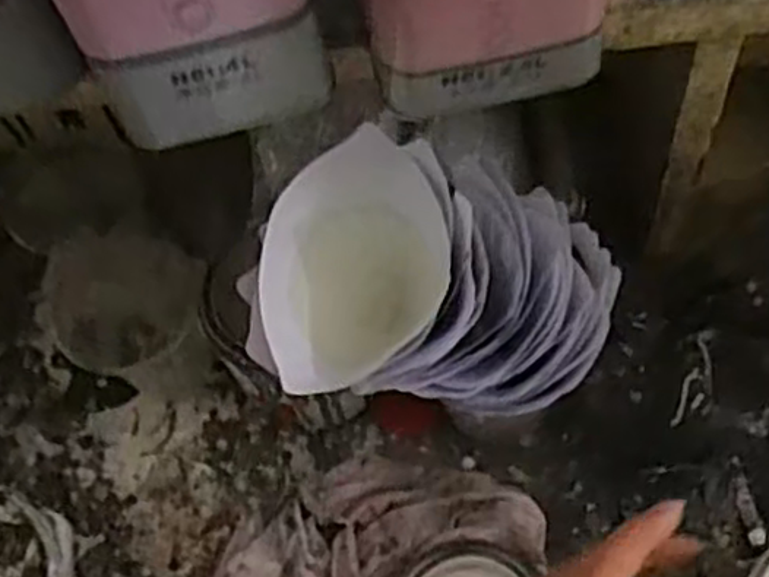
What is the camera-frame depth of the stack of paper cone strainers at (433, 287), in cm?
59.4
